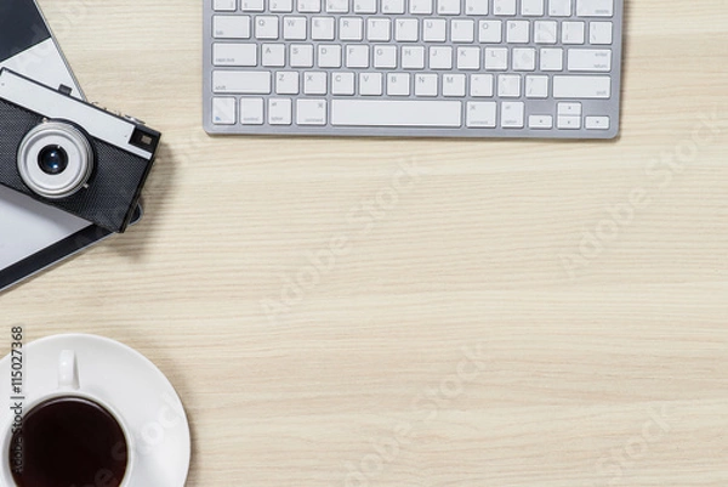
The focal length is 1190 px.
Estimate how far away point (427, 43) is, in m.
0.810
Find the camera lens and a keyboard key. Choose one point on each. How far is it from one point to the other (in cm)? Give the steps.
Camera lens: pixel (55, 159), depth ≈ 78.5 cm
Keyboard key: pixel (397, 113), depth ≈ 81.2 cm
Offset across the image ≈ 23.0 cm
Depth offset = 81.2 - 78.5 = 2.7 cm
Total distance = √(offset across the image² + depth offset²) = √(23.0² + 2.7²) = 23.2 cm
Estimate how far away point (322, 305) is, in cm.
82.9
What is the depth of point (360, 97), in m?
0.810
